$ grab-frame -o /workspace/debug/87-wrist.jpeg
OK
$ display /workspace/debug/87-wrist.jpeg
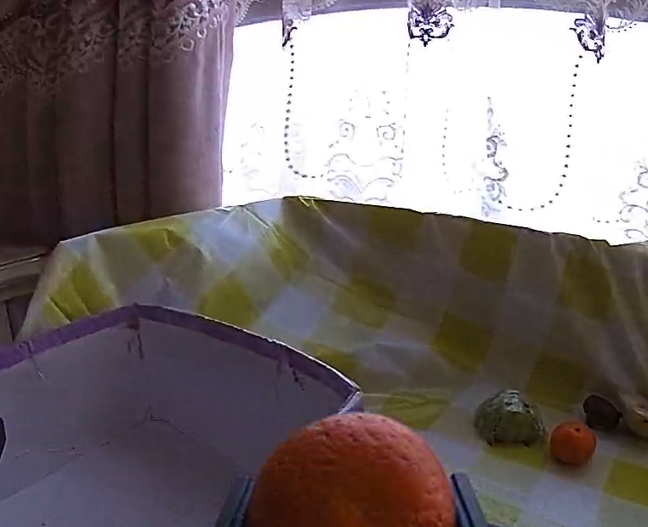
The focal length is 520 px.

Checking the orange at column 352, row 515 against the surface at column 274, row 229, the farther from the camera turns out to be the surface at column 274, row 229.
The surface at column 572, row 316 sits 20 in from the camera.
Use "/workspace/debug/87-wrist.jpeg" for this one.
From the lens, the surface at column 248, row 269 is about 21 in away.
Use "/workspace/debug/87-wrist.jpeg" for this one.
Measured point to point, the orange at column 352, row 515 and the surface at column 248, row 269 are 18 in apart.
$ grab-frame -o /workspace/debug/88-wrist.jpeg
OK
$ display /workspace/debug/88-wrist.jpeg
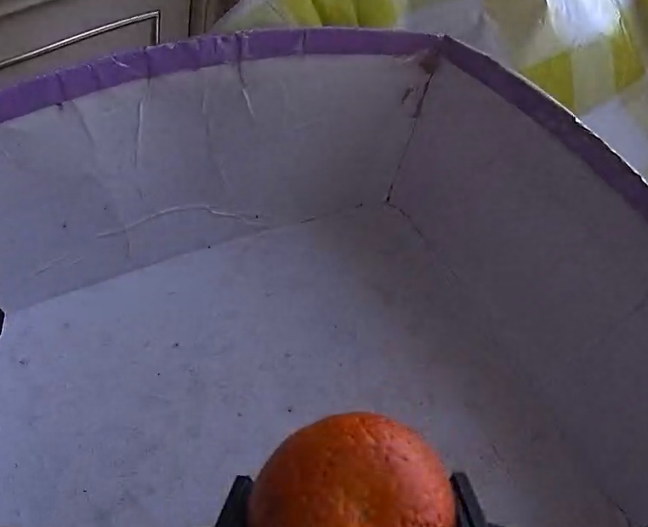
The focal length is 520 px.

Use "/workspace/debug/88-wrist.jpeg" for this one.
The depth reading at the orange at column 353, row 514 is 3 in.
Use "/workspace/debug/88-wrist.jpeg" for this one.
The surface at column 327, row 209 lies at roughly 12 in from the camera.
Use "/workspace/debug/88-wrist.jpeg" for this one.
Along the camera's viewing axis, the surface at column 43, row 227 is 9 in out.
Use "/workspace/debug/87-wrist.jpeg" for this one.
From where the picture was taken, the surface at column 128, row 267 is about 18 in away.
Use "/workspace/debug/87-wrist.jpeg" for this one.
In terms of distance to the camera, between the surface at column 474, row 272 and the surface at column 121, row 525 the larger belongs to the surface at column 474, row 272.
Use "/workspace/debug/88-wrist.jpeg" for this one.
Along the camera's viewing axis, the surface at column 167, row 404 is 9 in out.
